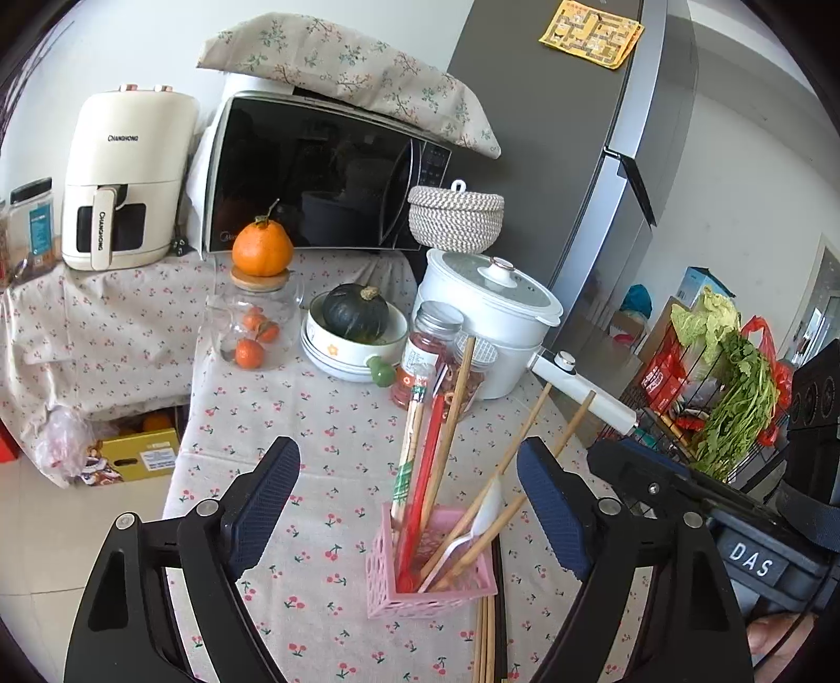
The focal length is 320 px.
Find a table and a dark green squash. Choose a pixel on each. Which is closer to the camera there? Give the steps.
Table: at (326, 420), depth ≈ 39.0 cm
Dark green squash: at (355, 312), depth ≈ 43.6 cm
Depths: 39.0 < 43.6
Closer: table
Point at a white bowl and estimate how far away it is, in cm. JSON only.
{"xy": [347, 357], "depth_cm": 42.2}
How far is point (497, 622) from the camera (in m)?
0.22
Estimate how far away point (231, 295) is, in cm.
37.3
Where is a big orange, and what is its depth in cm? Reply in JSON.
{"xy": [261, 247], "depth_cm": 34.6}
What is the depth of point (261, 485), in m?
0.08
